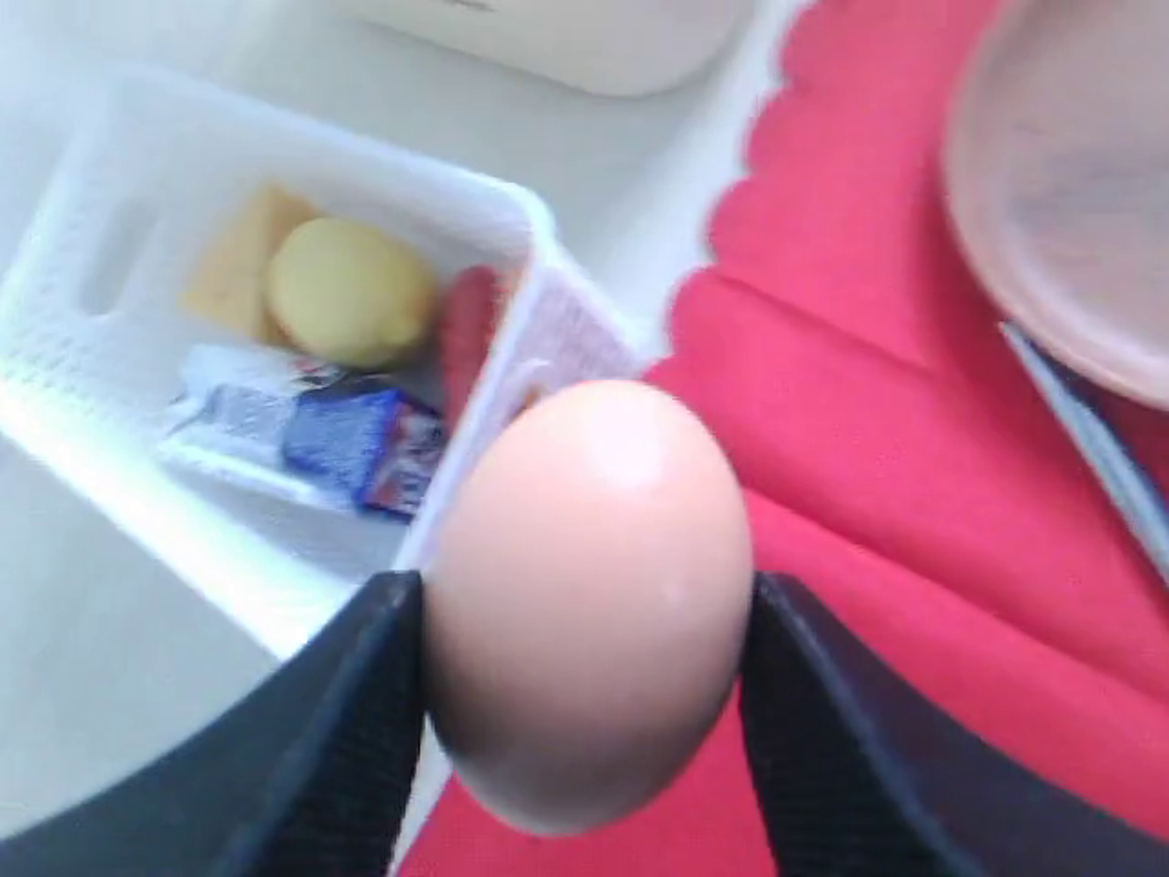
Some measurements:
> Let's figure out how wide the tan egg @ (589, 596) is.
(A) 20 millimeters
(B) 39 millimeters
B
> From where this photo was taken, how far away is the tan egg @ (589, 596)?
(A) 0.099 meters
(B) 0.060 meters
A
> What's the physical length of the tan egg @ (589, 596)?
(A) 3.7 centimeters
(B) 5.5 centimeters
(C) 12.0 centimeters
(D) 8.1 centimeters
B
